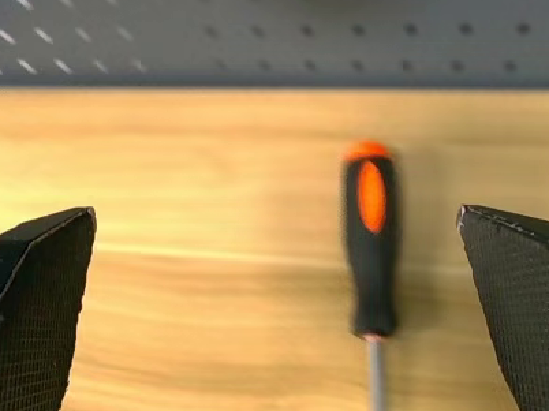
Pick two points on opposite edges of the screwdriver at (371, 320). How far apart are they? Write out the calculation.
Physical size: about 1.7 cm
Edges: (353, 320), (396, 320)
Size in the image = 396 - 353 = 43 px
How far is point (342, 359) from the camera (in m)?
0.22
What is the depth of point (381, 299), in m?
0.22
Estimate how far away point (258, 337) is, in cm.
22.7
